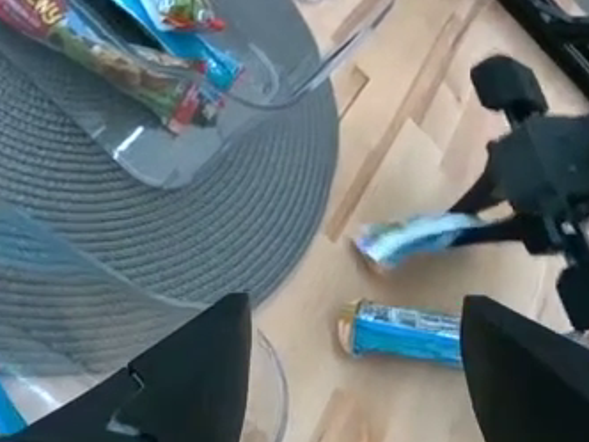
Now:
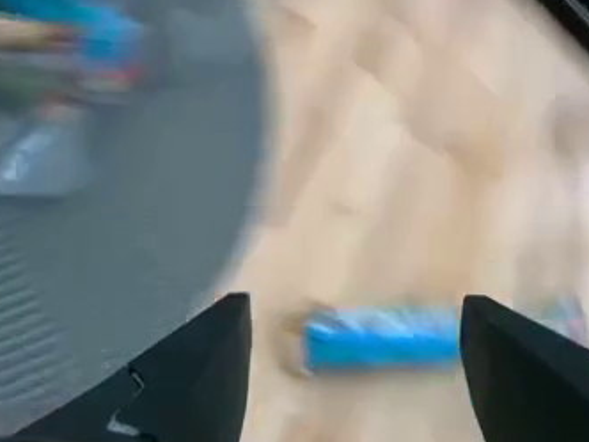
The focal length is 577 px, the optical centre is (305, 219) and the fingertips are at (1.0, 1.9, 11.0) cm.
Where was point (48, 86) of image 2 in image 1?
[172, 105]
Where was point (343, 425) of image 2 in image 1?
[379, 401]
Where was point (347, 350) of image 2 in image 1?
[387, 340]
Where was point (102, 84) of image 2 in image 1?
[210, 108]
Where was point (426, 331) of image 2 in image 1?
[451, 331]
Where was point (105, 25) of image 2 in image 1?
[217, 62]
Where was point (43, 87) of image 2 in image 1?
[168, 106]
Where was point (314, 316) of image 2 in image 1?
[362, 309]
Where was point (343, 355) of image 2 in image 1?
[383, 344]
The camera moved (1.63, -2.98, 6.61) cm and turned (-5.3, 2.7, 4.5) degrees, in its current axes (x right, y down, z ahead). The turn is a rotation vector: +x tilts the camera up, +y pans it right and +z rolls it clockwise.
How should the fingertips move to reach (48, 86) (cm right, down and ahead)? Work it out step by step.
Match in image 1: (172, 105)
Lens distortion: small
With the camera's turn undone = (172, 105) rotated by (5.3, -2.7, -4.5) degrees = (129, 59)
Shift in x = 129 - 48 = 81 px
Pixels from centre = 129 - 305 = -176 px
Depth = (focal length * move right - pixels from centre * move ahead) / shift = (577 * 1.63 - (-176) * 6.61) / 81 = (940.51 - (-1163.36)) / 81 = 2103.87 / 81 = 26.0 cm
Right of the camera = (x - centre x) * depth / focal length = (48 - 305) * 26.0 / 577 = -11.6 cm
Down from the camera = (y - centre y) * depth / focal length = (86 - 219) * 26.0 / 577 = -6.0 cm
From the fingertips = (right, down, depth) - fingertips = (-11.6, -6.0, 26.0) - (1.0, 1.9, 11.0) = (-12.6, -7.9, 15.0) cm
Would the fingertips close on that exact spot? no
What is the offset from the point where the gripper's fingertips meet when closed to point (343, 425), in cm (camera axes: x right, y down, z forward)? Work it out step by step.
Match in image 1: (379, 401)
Lens distortion: small
With the camera's turn undone = (379, 401) rotated by (5.3, -2.7, -4.5) degrees = (362, 338)
Shift in y = 338 - 425 = -87 px
Pixels from centre = 338 - 219 = 119 px
Depth = (focal length * move down - pixels from centre * move ahead) / shift = (577 * (-2.98) - 119 * 6.61) / (-87) = (-1719.46 - 786.59) / (-87) = -2506.05 / (-87) = 28.8 cm
Right of the camera = (x - centre x) * depth / focal length = (343 - 305) * 28.8 / 577 = 1.9 cm
Down from the camera = (y - centre y) * depth / focal length = (425 - 219) * 28.8 / 577 = 10.3 cm
From the fingertips = (right, down, depth) - fingertips = (1.9, 10.3, 28.8) - (1.0, 1.9, 11.0) = (0.9, 8.4, 17.8) cm
Would the fingertips close on that exact spot? no
